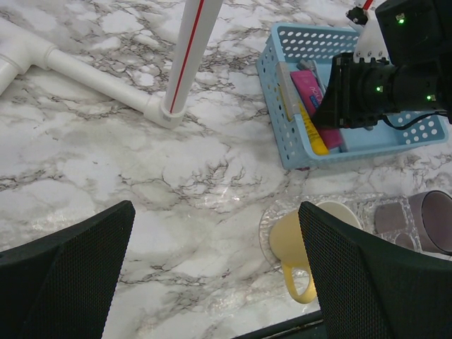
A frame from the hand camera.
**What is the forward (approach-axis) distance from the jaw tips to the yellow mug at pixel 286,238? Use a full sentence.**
The yellow mug at pixel 286,238 lies ahead of the gripper tips, along the gripper axis, by 6.9 centimeters.

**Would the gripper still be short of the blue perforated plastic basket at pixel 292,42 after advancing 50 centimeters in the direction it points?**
No

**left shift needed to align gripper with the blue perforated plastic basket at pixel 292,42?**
No

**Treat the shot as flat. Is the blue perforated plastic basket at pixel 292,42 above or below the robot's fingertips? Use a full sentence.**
The blue perforated plastic basket at pixel 292,42 appears above the robot's fingertips in the shot.

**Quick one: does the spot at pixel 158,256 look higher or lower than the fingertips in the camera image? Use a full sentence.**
In the camera image, the spot at pixel 158,256 appears lower than the fingertips.

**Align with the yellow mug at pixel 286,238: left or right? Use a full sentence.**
For alignment with the yellow mug at pixel 286,238, the direction of travel is right.

